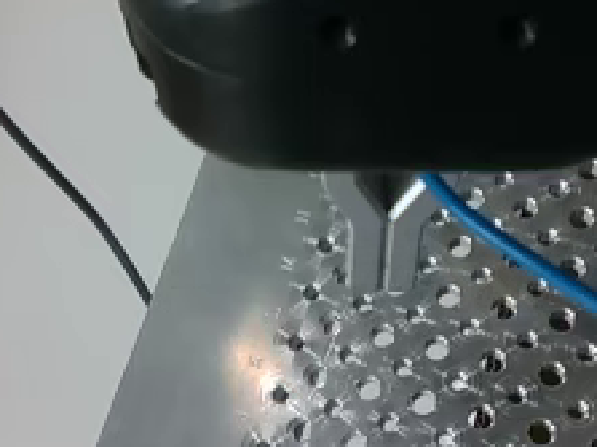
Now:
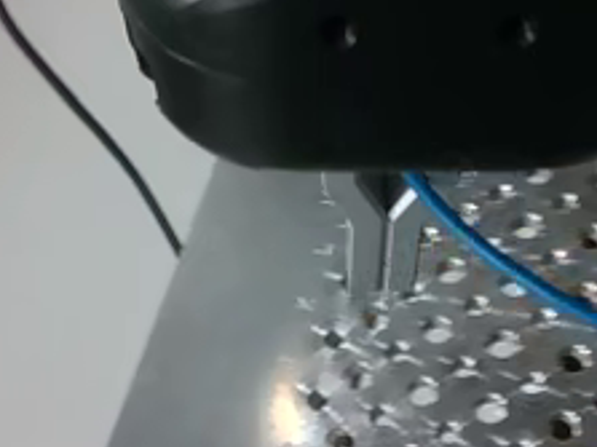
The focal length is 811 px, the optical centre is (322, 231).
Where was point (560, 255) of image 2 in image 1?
[476, 324]
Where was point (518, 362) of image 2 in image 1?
[437, 420]
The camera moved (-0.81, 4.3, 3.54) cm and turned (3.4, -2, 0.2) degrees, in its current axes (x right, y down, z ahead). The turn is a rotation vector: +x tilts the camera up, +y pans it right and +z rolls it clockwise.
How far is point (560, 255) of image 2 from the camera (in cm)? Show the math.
Same point in image 1: (476, 324)
Lens distortion: small
Corrected for the turn = (476, 324) rotated by (-3.4, 2, -0.2) degrees = (507, 373)
Shift in y = 373 - 255 = 118 px
Pixels from centre = 373 - 231 = 142 px
Depth = (focal length * move down - pixels from centre * move ahead) / shift = (811 * 4.3 - 142 * 3.54) / 118 = (3487.3 - 502.68) / 118 = 2984.62 / 118 = 25.3 cm
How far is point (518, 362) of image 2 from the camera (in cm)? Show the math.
Same point in image 1: (437, 420)
Lens distortion: small
Corrected for the turn = (437, 420) rotated by (-3.4, 2, -0.2) degrees = (469, 472)
Shift in y = 472 - 362 = 110 px
Pixels from centre = 472 - 231 = 241 px
Depth = (focal length * move down - pixels from centre * move ahead) / shift = (811 * 4.3 - 241 * 3.54) / 110 = (3487.3 - 853.14) / 110 = 2634.16 / 110 = 23.9 cm
